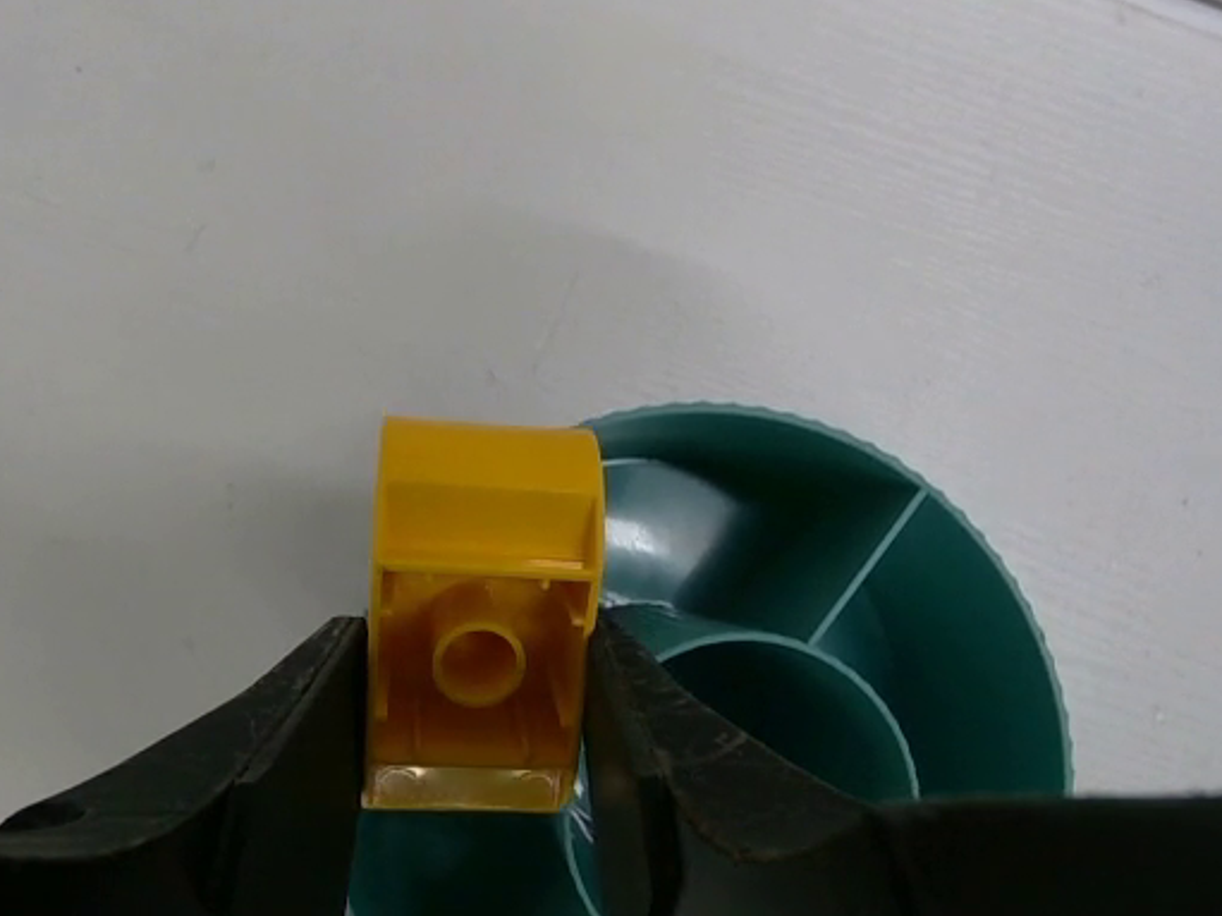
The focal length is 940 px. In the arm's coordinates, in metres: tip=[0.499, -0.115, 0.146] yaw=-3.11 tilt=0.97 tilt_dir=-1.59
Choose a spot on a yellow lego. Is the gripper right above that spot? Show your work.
Yellow lego: at (489, 510)
Where the gripper would land: (472, 636)
Gap right in the image ≈ 0.002 m
Gap up in the image ≈ 0.018 m
Image right, in the arm's axes = (cos(yaw), sin(yaw)) = (cos(-3.11), sin(-3.11)) = (-1.000, -0.032)
Image up, in the arm's axes = (-sin(yaw), cos(yaw)) = (0.032, -1.000)
Move = gap right · image right + gap up · image up = 0.002 · (-1.000, -0.032) + 0.018 · (0.032, -1.000) = (-0.001, -0.018) m
Goal = tip + move = (0.499, -0.115) + (-0.001, -0.018) = (0.498, -0.133) m
Length of the move = √((-0.001)² + (-0.018)²) = 0.018 m
Lined up (within 0.02 m)? 0.018 < 0.02, so yes
